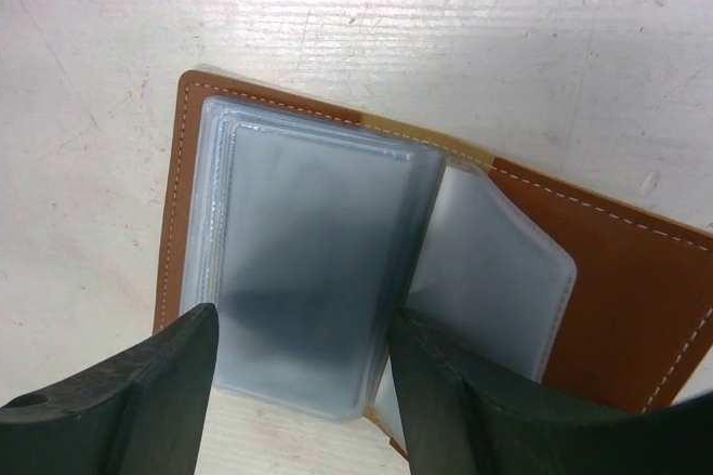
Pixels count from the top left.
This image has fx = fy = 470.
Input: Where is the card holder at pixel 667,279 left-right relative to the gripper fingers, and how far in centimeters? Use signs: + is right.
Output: +10.4
